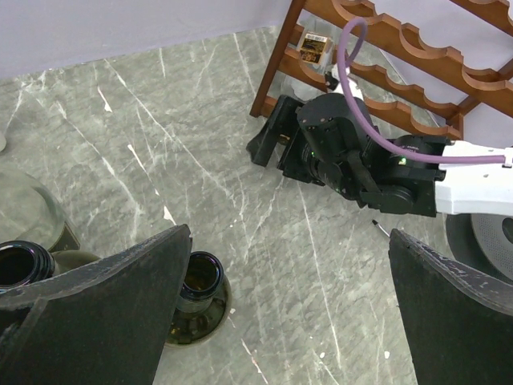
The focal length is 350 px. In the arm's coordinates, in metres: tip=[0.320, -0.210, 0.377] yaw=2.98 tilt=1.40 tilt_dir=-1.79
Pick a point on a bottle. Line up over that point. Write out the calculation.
Bottle: pixel (17, 264)
Spot straight below the gripper: (224, 306)
Error right in the picture ≈ -0.121 m
Error up in the picture ≈ -0.005 m (measured in the arm's xy plane; from this camera angle, the point appears above the landing spot)
Picture right, in the arm's axes = (cos(yaw), sin(yaw)) = (cos(2.98), sin(2.98)) = (-0.987, 0.161)
Picture up, in the arm's axes = (-sin(yaw), cos(yaw)) = (-0.161, -0.987)
Move = error right × picture right + error up × picture up = -0.121 × (-0.987, 0.161) + (-0.005) × (-0.161, -0.987) = (0.120, -0.015) m
Goal = tip + move = (0.320, -0.210) + (0.120, -0.015) = (0.440, -0.225) m
Length of the move = √(0.120² + (-0.015)²) = 0.121 m
Lined up to begin with (within 0.02 m)? 0.121 ≥ 0.02, so no
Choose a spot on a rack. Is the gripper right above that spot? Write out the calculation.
Rack: pixel (486, 86)
Spot straight below the gripper: (224, 306)
Error right in the picture ≈ 0.302 m
Error up in the picture ≈ 0.298 m
Picture right, in the arm's axes = (cos(yaw), sin(yaw)) = (cos(2.98), sin(2.98)) = (-0.987, 0.161)
Picture up, in the arm's axes = (-sin(yaw), cos(yaw)) = (-0.161, -0.987)
Move = error right × picture right + error up × picture up = 0.302 × (-0.987, 0.161) + 0.298 × (-0.161, -0.987) = (-0.346, -0.246) m
Goal = tip + move = (0.320, -0.210) + (-0.346, -0.246) = (-0.026, -0.456) m
Length of the move = √((-0.346)² + (-0.246)²) = 0.425 m
Lined up (within 0.02 m)? 0.425 ≥ 0.02, so no
